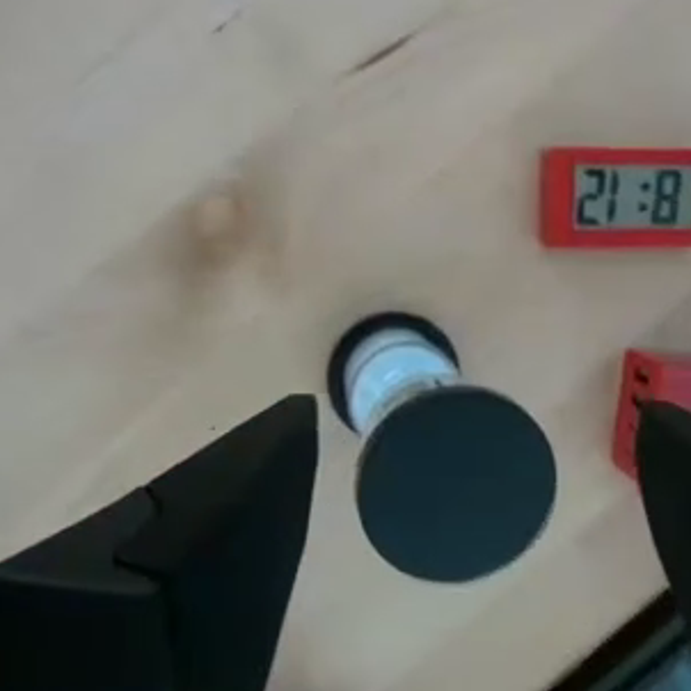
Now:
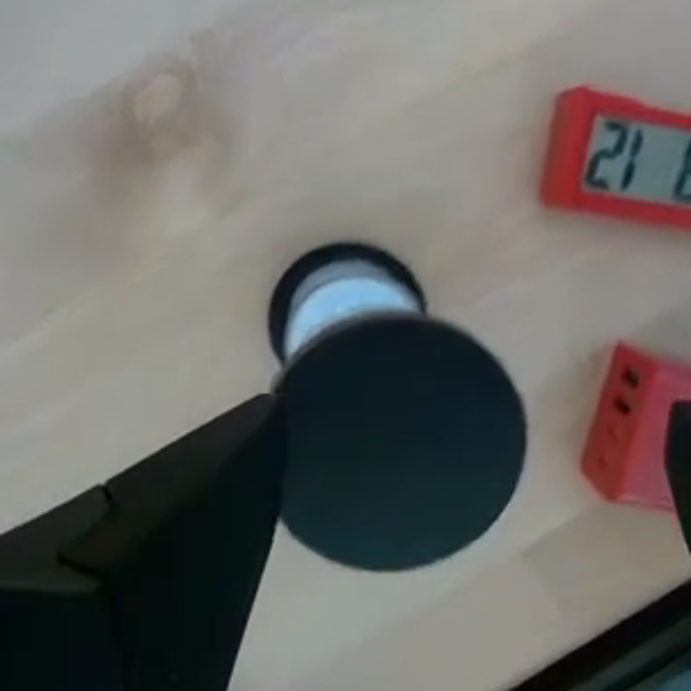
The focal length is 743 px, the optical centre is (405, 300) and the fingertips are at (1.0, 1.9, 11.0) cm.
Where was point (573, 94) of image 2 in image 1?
[552, 154]
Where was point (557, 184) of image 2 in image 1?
[551, 228]
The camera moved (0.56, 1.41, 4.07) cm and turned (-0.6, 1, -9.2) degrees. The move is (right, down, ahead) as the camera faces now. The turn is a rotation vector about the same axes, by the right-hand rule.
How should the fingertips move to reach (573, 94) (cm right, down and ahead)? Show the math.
Same point in image 1: (552, 154)
Lens distortion: small
Corrected for the turn = (552, 154) rotated by (0.6, -1, 9.2) degrees = (561, 171)
Disparity in y = 171 - 94 = 77 px
Pixels from centre = 171 - 300 = -129 px
Depth = (focal length · move down - pixels from centre · move ahead) / disparity = (743 · 1.41 - (-129) · 4.07) / 77 = (1047.63 - (-525.03)) / 77 = 1572.66 / 77 = 20.4 cm
Right of the camera = (x - centre x) · depth / focal length = (573 - 405) · 20.4 / 743 = 4.6 cm
Down from the camera = (y - centre y) · depth / focal length = (94 - 300) · 20.4 / 743 = -5.7 cm
Offset = (right, down, depth) - fingertips = (4.6, -5.7, 20.4) - (1.0, 1.9, 11.0) = (3.6, -7.6, 9.4) cm
Between the fingers? no
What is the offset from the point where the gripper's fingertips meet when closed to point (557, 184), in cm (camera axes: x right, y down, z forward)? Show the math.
Same point in image 1: (551, 228)
Lens distortion: small
Corrected for the turn = (551, 228) rotated by (0.6, -1, 9.2) degrees = (548, 244)
Disparity in y = 244 - 184 = 60 px
Pixels from centre = 244 - 300 = -56 px
Depth = (focal length · move down - pixels from centre · move ahead) / disparity = (743 · 1.41 - (-56) · 4.07) / 60 = (1047.63 - (-227.92)) / 60 = 1275.55 / 60 = 21.3 cm
Right of the camera = (x - centre x) · depth / focal length = (557 - 405) · 21.3 / 743 = 4.4 cm
Down from the camera = (y - centre y) · depth / focal length = (184 - 300) · 21.3 / 743 = -3.3 cm
Offset = (right, down, depth) - fingertips = (4.4, -3.3, 21.3) - (1.0, 1.9, 11.0) = (3.4, -5.2, 10.3) cm
Between the fingers? no
